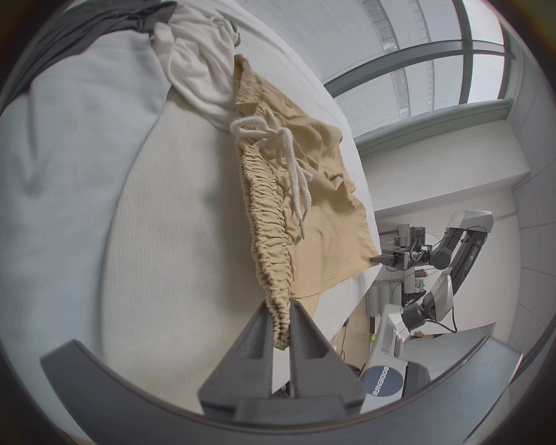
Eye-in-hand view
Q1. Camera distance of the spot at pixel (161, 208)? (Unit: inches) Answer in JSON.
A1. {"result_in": 3.7}

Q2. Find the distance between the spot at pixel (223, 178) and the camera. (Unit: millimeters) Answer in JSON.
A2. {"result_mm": 140}

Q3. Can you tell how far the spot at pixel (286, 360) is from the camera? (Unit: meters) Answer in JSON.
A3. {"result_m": 0.146}

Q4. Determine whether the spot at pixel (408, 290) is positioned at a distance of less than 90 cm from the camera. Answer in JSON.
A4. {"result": false}

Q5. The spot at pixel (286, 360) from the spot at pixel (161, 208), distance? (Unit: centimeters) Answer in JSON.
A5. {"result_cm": 21.4}

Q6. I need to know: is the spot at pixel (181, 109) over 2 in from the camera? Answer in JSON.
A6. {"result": true}

